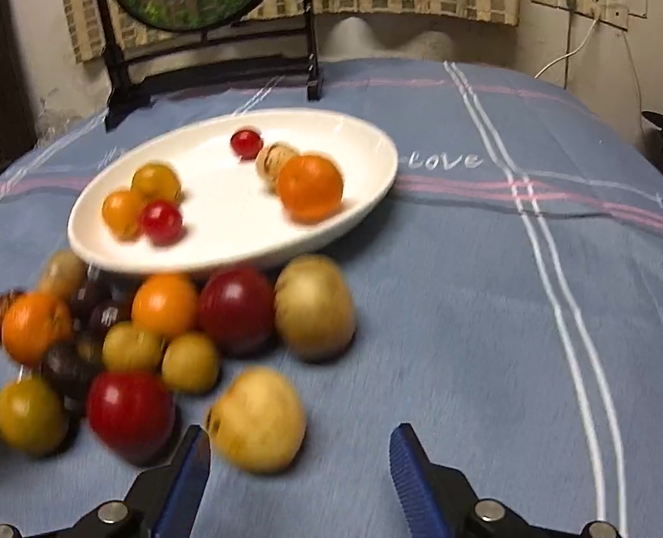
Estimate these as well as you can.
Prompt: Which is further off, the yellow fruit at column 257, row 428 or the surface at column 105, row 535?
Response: the yellow fruit at column 257, row 428

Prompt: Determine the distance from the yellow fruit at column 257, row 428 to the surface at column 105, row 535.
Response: around 0.078m

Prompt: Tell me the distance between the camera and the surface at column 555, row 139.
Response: around 0.392m

